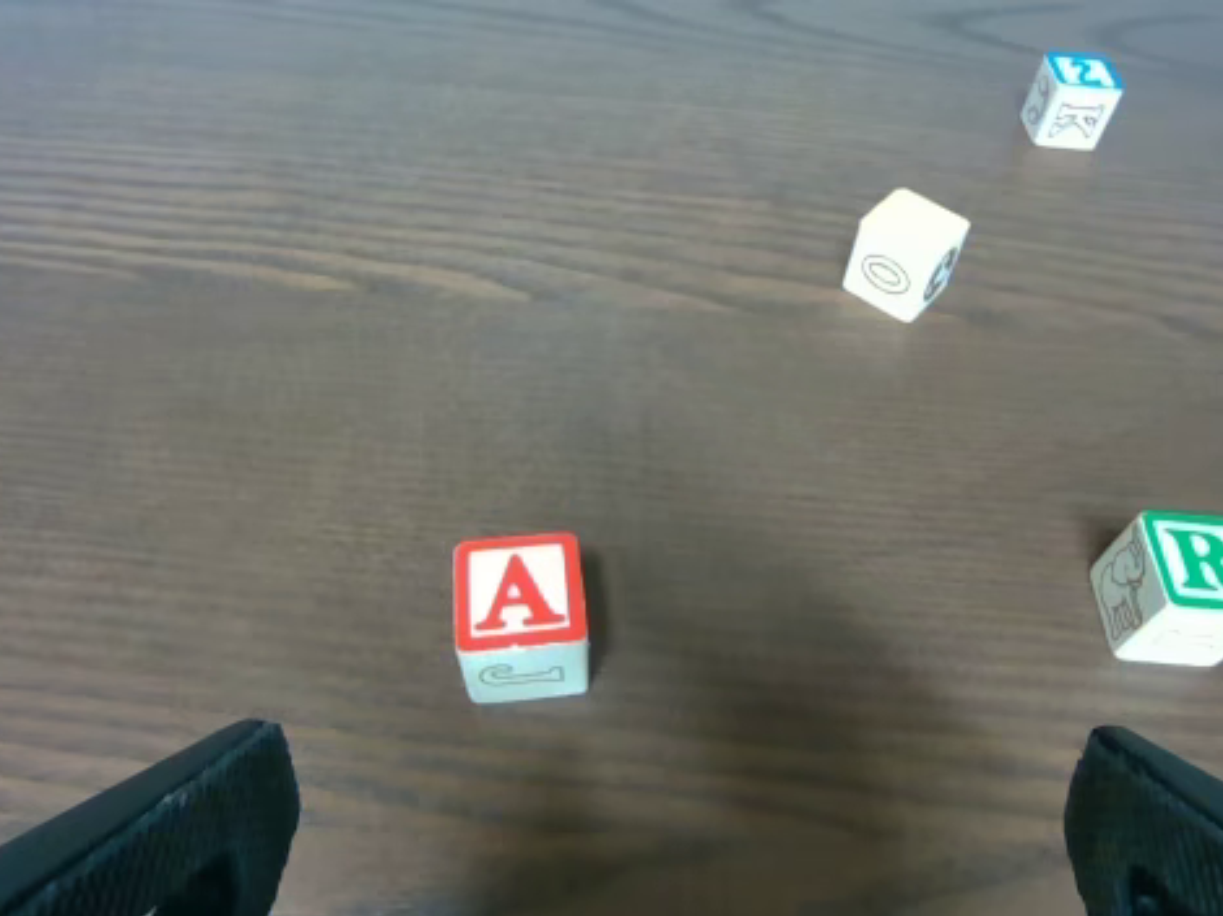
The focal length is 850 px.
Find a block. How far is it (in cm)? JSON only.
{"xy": [1180, 584], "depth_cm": 21.3}
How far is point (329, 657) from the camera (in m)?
0.216
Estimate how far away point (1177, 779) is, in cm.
7.8
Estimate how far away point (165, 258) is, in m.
0.300
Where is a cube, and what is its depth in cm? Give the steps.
Position in the image: (909, 243)
Edge pixels: (877, 306), (929, 201)
Size in the image = √((929 - 877)² + (306 - 201)²) = 117 px
Physical size ≈ 4.1 cm
Distance = focal length × physical size / size in the image = 850 × 4.1 / 117 = 29.8 cm
